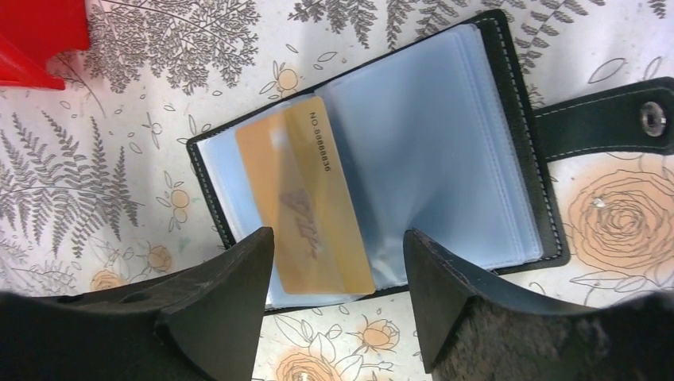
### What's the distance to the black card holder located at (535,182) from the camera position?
13.5 cm, roughly.

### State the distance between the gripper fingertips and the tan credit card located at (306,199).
That's about 2.1 cm.

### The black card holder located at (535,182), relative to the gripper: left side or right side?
My answer: right.

